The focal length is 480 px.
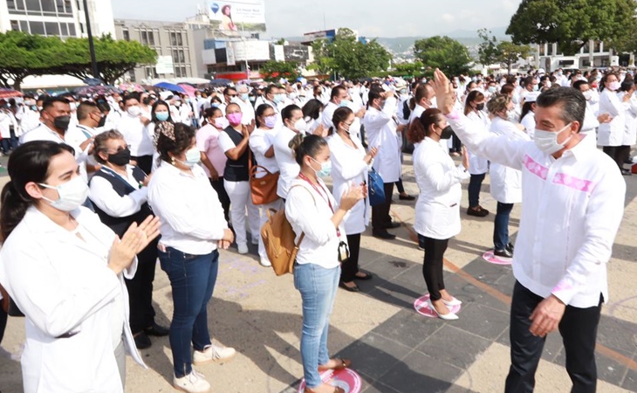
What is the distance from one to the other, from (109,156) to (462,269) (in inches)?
136

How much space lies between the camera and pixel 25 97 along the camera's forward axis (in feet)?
88.6

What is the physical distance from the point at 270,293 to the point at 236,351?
3.35ft

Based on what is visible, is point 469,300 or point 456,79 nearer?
point 469,300

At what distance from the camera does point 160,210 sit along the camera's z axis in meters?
3.17

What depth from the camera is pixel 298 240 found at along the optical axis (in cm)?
306

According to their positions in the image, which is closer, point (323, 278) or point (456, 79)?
point (323, 278)

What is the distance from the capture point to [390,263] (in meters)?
5.34

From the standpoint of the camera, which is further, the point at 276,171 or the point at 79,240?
the point at 276,171

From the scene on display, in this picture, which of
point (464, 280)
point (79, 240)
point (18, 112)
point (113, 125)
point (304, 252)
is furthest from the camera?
point (18, 112)

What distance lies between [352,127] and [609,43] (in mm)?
47782

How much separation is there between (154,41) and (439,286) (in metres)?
78.5

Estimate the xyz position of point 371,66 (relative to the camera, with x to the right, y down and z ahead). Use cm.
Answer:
(610, -1468, 5287)

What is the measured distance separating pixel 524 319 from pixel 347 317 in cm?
208

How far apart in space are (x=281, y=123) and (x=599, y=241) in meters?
3.90

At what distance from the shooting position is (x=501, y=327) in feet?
12.5

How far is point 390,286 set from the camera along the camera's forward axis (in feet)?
15.7

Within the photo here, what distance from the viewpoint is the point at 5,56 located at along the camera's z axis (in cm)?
3726

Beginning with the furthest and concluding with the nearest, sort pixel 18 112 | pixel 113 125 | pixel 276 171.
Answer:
pixel 18 112 → pixel 113 125 → pixel 276 171

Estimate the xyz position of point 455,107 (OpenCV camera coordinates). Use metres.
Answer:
(0.83, -0.54, 2.78)

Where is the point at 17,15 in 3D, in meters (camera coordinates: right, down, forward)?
(-29.87, -18.43, 52.07)

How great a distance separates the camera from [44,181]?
2.17m

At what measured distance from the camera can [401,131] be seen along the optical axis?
754 cm
